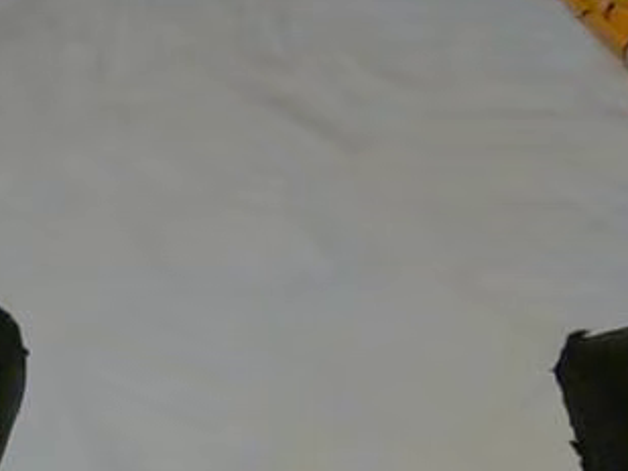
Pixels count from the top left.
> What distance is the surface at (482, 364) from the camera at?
388mm
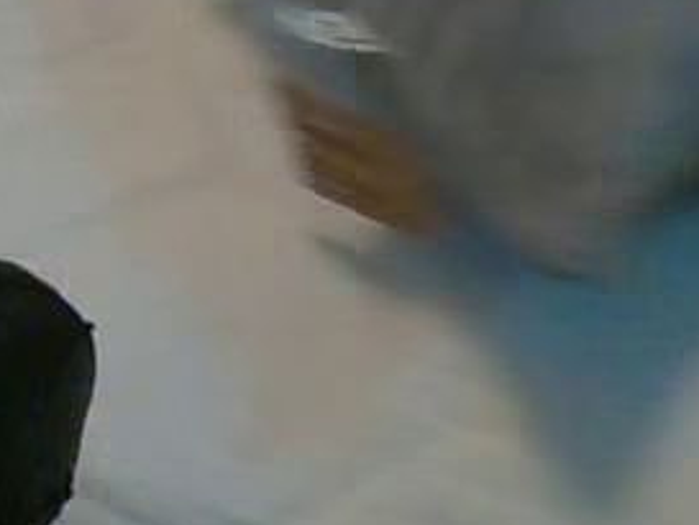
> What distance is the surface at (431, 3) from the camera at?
212mm
